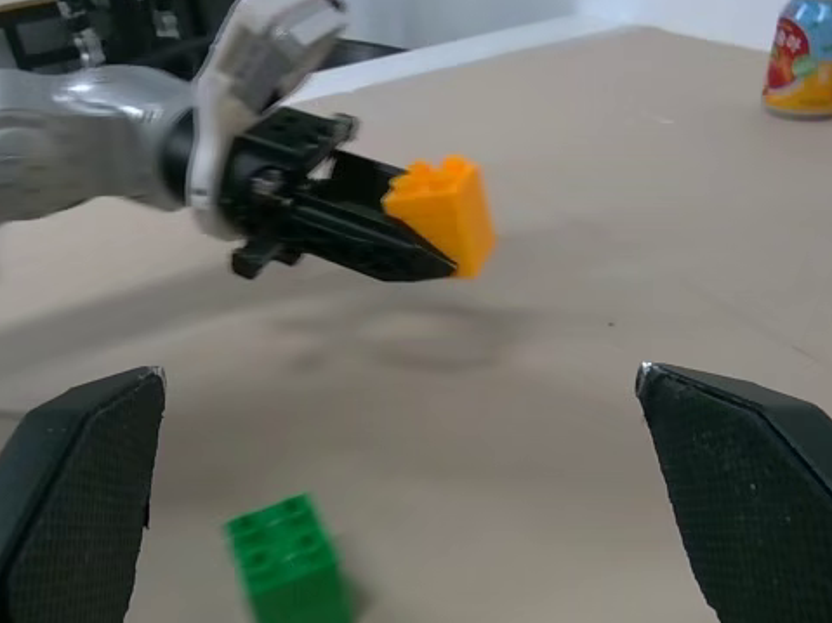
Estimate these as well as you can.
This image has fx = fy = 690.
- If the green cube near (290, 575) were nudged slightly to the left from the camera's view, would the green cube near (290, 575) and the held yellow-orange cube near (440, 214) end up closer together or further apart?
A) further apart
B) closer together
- A
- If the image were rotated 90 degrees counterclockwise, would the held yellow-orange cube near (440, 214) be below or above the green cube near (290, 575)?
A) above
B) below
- A
